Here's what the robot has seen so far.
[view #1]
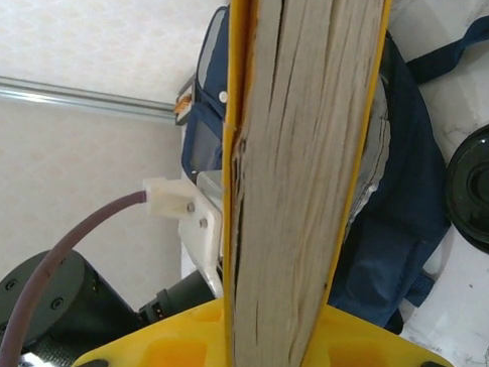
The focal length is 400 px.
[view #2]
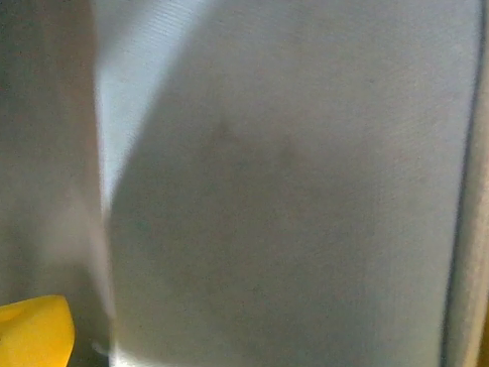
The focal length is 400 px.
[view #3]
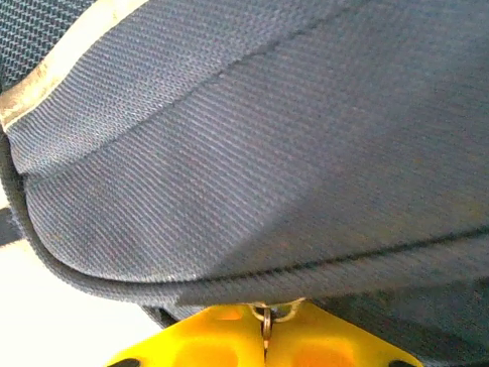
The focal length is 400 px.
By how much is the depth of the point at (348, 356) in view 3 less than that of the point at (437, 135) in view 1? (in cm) 23.4 centimeters.
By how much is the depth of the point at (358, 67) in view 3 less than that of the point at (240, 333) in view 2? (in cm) 2.3 centimeters.
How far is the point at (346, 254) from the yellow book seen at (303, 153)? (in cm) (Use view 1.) 27.0 centimeters.
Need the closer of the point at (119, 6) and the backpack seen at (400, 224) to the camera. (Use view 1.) The backpack seen at (400, 224).
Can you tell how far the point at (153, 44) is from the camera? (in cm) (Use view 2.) 8.2 centimeters.
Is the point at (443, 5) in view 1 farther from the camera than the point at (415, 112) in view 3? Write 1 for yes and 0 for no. 1
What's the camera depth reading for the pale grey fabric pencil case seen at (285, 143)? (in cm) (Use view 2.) 7.8 centimeters.
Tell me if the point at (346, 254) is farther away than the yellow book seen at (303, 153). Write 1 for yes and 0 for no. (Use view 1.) 1
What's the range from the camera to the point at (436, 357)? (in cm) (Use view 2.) 7.9 centimeters.
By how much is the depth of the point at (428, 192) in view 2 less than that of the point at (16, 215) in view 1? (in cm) 76.2 centimeters.
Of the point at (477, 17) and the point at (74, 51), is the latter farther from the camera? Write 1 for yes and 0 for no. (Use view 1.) 1
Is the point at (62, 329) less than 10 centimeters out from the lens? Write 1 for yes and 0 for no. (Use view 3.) 0
